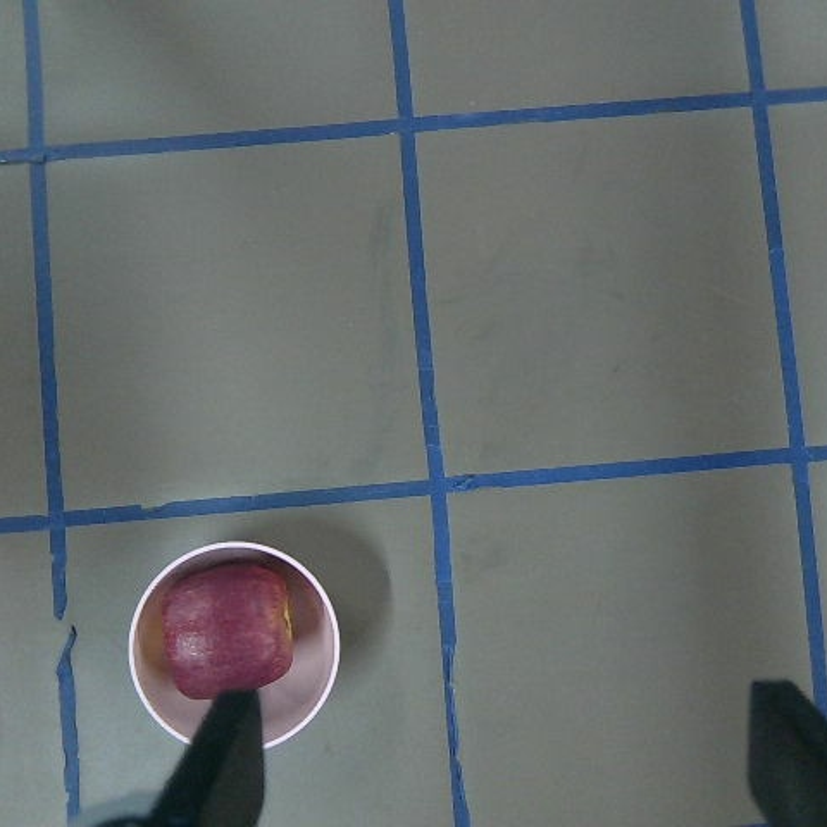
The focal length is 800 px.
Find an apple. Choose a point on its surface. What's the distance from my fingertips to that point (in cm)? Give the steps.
Where the fingertips would meet: at (500, 704), depth ≈ 16.0 cm
Apple: at (224, 612), depth ≈ 45.7 cm
Ahead = object depth − fingertip depth = 45.7 − 16.0 = 29.7 cm
Right of the fingertips ≈ -13.5 cm
Down from the fingertips ≈ 5.4 cm
Straight-line distance = √(ahead² + right² + down²) = √(29.7² + (-13.5)² + 5.4²) = 33.1 cm
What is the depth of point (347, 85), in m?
0.527
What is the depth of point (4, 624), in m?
0.505
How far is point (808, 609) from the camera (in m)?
0.516
